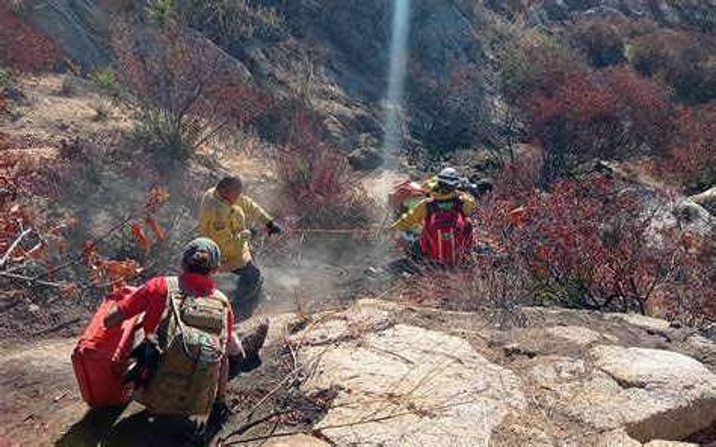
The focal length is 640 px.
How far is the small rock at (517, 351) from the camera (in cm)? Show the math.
Opposite edges: (502, 349), (536, 351)
True span ≈ 24.2 cm
Span in pixels = √((536 - 502)² + (351 - 349)²) = 34 px
Distance from the camera = focal length × true span / span in pixels = 640 × 24.2 / 34 = 455.5 cm
